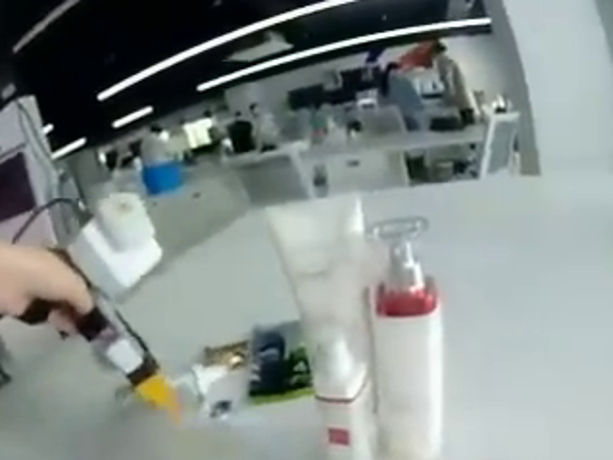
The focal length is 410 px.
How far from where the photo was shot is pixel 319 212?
0.249 m

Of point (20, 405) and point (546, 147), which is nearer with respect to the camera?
point (20, 405)

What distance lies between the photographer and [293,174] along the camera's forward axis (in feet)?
6.990

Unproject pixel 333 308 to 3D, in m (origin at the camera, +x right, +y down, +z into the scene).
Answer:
(0.018, 0.050, 0.258)

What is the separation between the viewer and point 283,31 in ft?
15.251

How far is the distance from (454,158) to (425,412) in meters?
3.865

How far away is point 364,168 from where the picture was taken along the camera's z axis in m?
2.525

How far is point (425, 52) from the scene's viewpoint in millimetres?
4380

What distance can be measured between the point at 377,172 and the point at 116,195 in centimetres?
230.6

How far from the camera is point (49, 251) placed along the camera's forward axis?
284mm

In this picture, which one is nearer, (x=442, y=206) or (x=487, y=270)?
(x=487, y=270)

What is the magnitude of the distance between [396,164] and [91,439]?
256.6cm

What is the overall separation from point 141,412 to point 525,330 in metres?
0.423

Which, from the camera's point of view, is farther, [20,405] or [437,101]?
[437,101]

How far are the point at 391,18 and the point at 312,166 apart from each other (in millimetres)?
2939

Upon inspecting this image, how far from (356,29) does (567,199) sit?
438.5cm

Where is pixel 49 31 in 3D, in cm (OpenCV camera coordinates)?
(-247.8, -223.3, 327.6)

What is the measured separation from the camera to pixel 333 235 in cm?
25.0

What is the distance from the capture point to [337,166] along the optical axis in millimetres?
2567

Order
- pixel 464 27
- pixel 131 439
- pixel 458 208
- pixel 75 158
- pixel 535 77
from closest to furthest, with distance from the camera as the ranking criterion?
pixel 131 439, pixel 458 208, pixel 535 77, pixel 464 27, pixel 75 158

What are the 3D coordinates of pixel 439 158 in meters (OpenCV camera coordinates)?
(1.301, -0.722, 3.809)

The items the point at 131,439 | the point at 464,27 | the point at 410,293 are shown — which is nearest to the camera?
the point at 410,293

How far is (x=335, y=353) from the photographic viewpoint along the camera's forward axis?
8.69 inches
